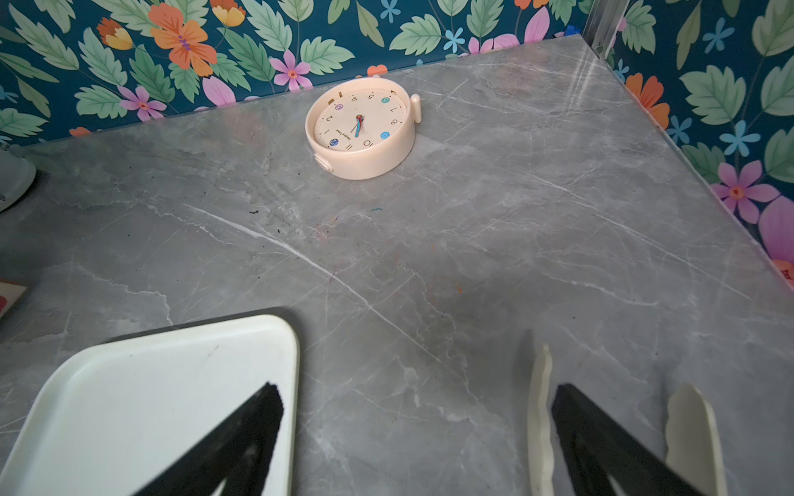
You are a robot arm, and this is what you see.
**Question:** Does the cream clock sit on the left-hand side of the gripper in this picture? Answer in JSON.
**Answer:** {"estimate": true}

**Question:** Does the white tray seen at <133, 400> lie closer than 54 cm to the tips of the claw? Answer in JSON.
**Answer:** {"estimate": true}

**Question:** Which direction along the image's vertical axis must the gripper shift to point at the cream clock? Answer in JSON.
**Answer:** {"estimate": "up"}

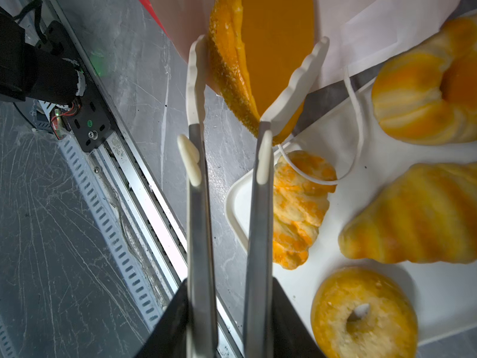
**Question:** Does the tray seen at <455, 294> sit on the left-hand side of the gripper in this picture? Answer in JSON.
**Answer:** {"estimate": false}

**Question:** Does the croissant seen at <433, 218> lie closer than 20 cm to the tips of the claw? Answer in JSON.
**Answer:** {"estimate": true}

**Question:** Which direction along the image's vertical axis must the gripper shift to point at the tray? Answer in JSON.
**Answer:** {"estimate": "down"}

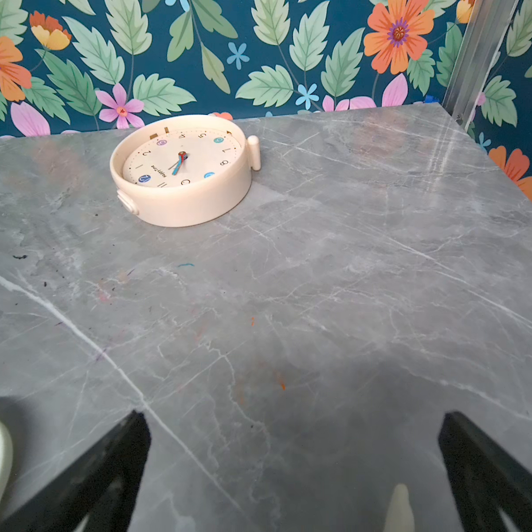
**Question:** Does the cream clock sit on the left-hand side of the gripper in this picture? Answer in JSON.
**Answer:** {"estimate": true}

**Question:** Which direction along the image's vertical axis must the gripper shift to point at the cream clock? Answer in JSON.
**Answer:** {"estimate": "up"}

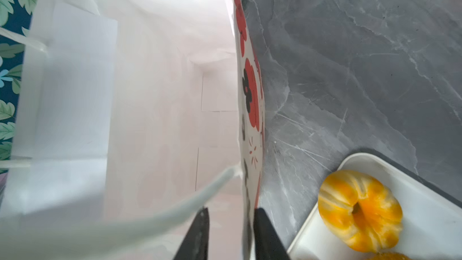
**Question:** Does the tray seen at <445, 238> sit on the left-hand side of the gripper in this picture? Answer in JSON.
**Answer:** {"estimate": false}

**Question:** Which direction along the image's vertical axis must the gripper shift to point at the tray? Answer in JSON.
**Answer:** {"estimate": "down"}

